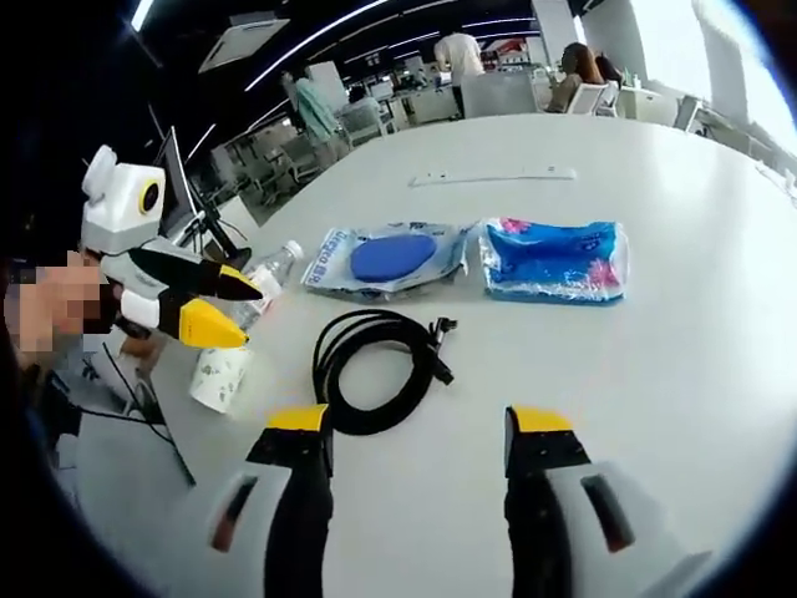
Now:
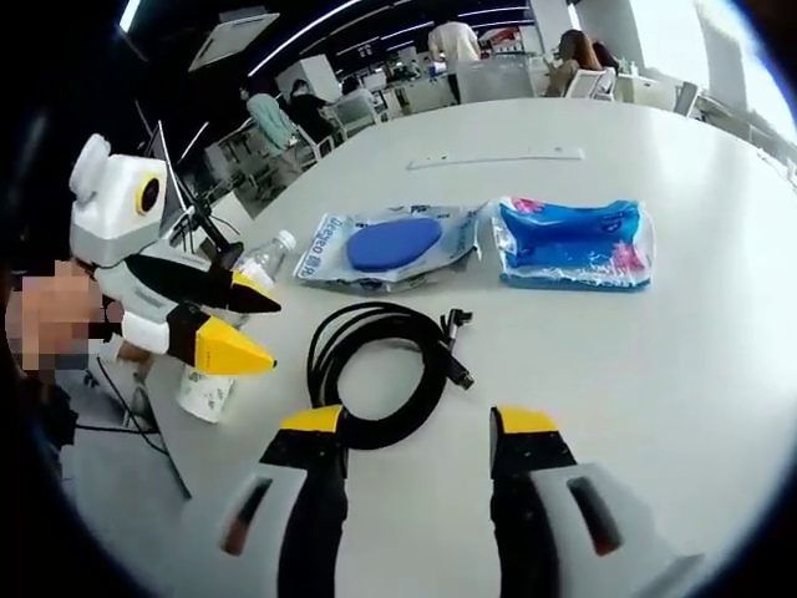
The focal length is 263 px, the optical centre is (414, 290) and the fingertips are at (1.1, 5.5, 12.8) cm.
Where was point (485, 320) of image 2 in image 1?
[470, 328]
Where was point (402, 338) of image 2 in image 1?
[396, 340]
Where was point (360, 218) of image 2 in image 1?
[363, 232]
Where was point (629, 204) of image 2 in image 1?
[607, 225]
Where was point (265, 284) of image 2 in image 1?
[274, 289]
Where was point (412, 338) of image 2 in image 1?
[405, 341]
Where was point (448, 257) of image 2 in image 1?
[440, 271]
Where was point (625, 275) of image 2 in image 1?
[599, 291]
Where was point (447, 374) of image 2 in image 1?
[433, 372]
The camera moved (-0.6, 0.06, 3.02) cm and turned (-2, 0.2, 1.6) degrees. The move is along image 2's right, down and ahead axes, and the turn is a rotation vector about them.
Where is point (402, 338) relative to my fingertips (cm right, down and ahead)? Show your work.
In image 1: (396, 340)
Lens distortion: small
Corrected for the turn = (396, 340) rotated by (2, -0.2, -1.6) degrees = (396, 331)
Disparity in y = 331 - 338 = -7 px, too small to triangulate
Depth: about 19.2 cm
Right of the camera = (x - centre x) * depth / focal length = (402 - 414) * 19.2 / 263 = -0.9 cm
Down from the camera = (y - centre y) * depth / focal length = (338 - 290) * 19.2 / 263 = 3.5 cm
From the fingertips = (right, down, depth) - fingertips = (-0.9, 3.5, 19.2) - (1.1, 5.5, 12.8) = (-2.0, -2.0, 6.4) cm
If I closed now, would that point be between the fingertips? no
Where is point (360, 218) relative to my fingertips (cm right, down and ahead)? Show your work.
In image 1: (363, 232)
Lens distortion: small
Corrected for the turn = (363, 232) rotated by (2, -0.2, -1.6) degrees = (360, 224)
Disparity in y = 224 - 218 = 6 px, too small to triangulate
Depth: about 32.1 cm
Right of the camera: about -6.8 cm
Down from the camera: about -9.2 cm
From the fingertips = (right, down, depth) - fingertips = (-6.8, -9.2, 32.1) - (1.1, 5.5, 12.8) = (-7.9, -14.7, 19.3) cm
If I closed now, would that point be between the fingertips? no
